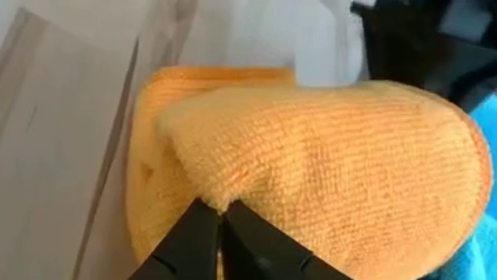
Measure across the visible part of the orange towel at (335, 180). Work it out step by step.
Actual size ~ 11.2 cm
Edges: (130, 152), (486, 201)
Size in pixels = sqrt((486 - 130)**2 + (201 - 152)**2) = 359 px
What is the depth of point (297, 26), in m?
0.246
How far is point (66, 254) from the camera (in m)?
0.133
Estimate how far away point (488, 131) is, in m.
0.306
